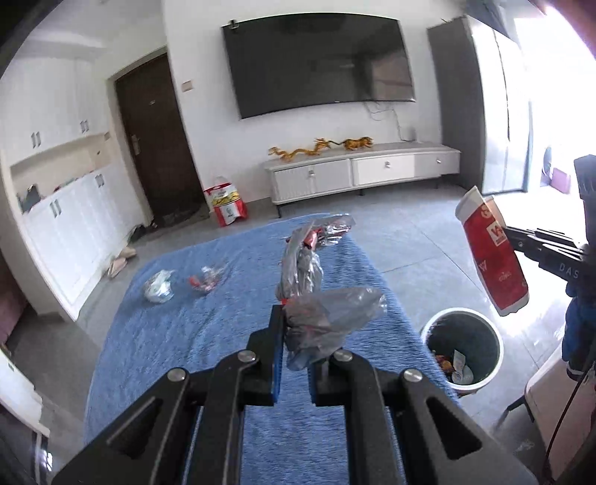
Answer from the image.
Depth estimate for the spot at (355, 246), please.
=> 0.47 metres, roughly.
How far is the spot at (289, 60) from me, looking through this camera?
=> Maybe 1.32 metres.
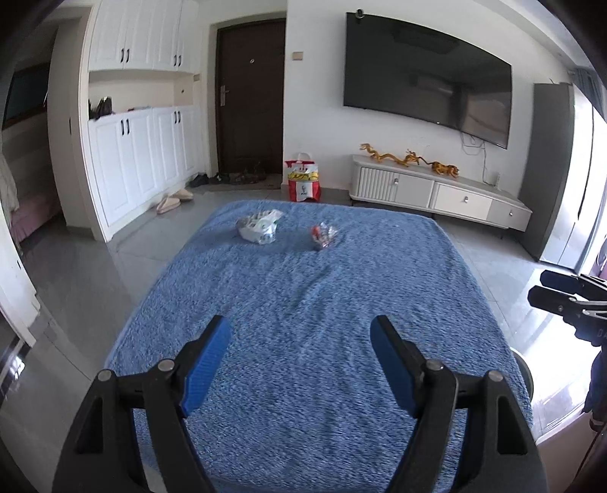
Depth estimate for the spot at (459, 96), please.
=> 1.22 metres, roughly.
How far is the spot at (412, 422) from me, looking through this camera?
=> Maybe 0.18 metres.
